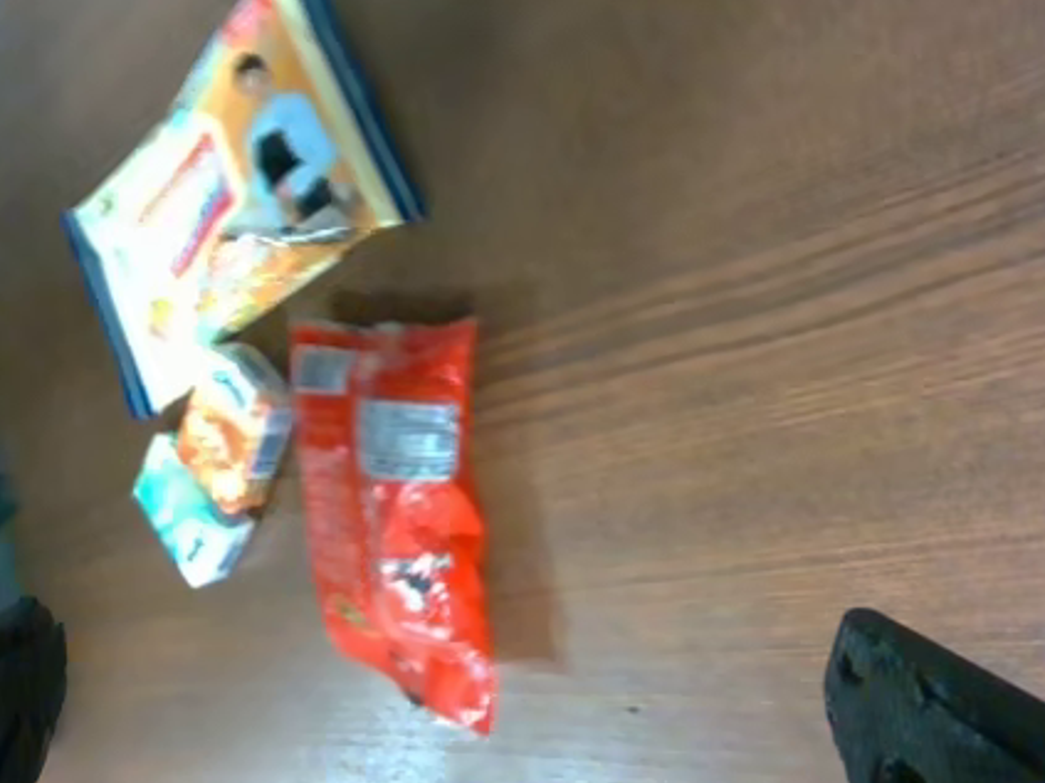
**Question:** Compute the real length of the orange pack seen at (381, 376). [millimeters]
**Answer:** 163 millimeters

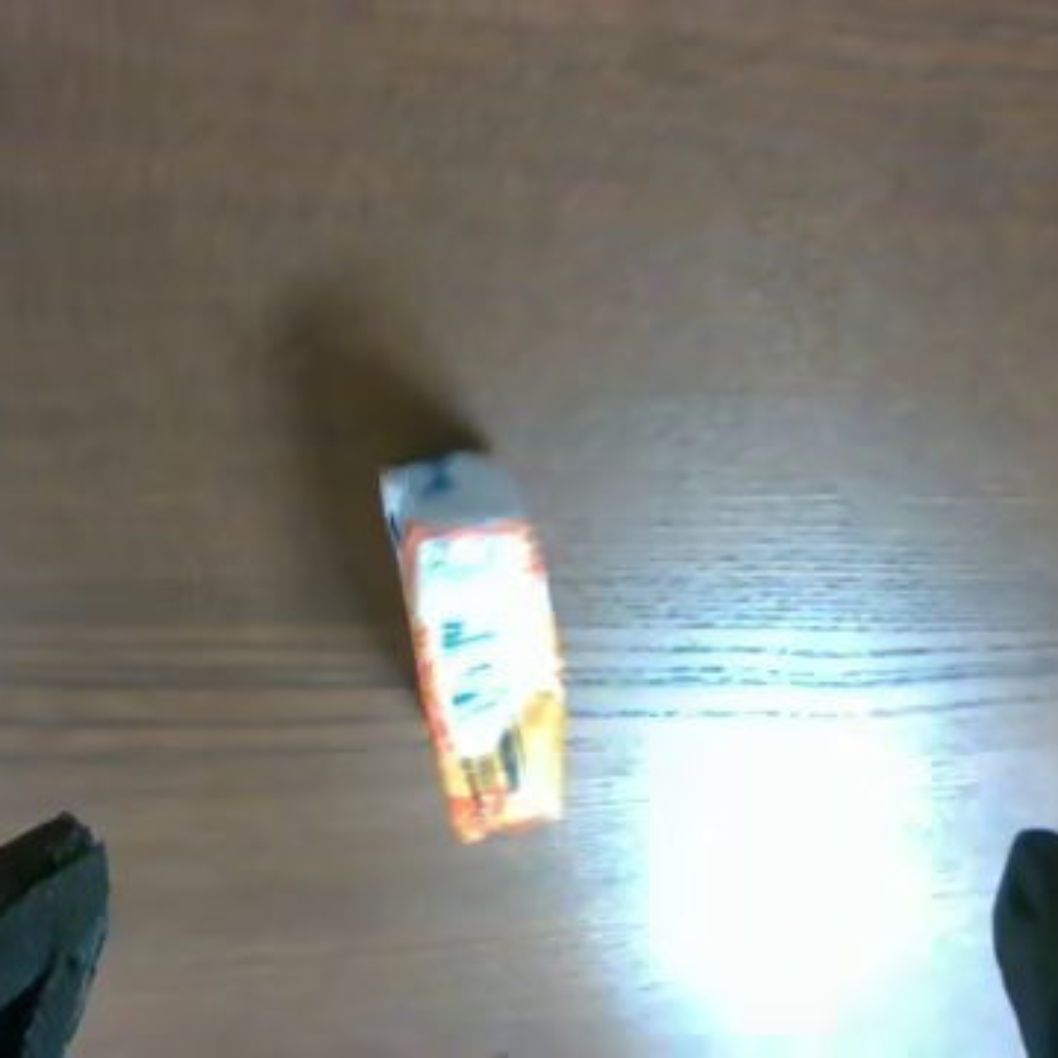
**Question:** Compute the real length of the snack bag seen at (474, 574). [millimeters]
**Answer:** 85 millimeters

